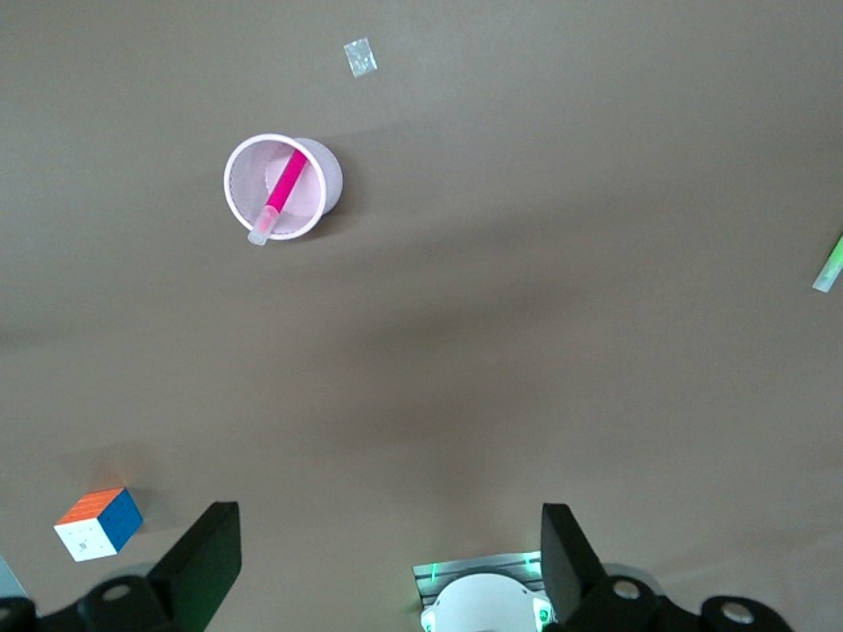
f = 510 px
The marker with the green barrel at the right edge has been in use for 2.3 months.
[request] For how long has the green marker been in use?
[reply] 2.3 months
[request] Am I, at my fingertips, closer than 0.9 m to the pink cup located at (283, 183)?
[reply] yes
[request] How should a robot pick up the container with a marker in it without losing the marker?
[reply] Grip it gently and keep its open end tilted upward so the marker doesn't slide out.
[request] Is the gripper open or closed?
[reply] Open
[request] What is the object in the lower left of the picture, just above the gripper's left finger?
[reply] A Rubik's cube
